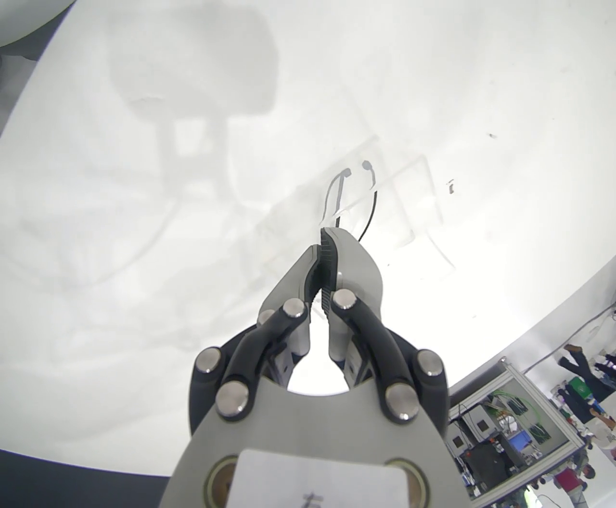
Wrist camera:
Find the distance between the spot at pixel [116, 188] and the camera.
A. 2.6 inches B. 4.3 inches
B
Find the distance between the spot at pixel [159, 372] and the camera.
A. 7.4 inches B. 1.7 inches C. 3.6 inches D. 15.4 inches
A
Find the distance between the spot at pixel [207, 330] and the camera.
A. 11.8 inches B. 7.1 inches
B
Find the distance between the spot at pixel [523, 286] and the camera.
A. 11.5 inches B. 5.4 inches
A
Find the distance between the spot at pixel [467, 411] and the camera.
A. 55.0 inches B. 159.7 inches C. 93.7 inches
C
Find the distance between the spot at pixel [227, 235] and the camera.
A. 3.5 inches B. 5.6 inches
B
